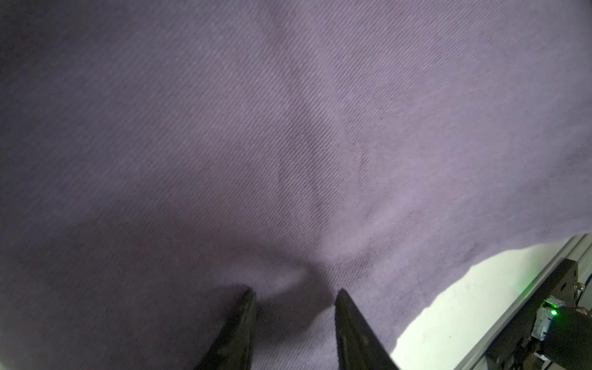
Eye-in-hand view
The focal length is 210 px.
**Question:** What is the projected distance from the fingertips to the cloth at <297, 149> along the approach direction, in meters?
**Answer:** 0.013

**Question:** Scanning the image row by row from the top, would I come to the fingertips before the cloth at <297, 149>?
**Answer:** no

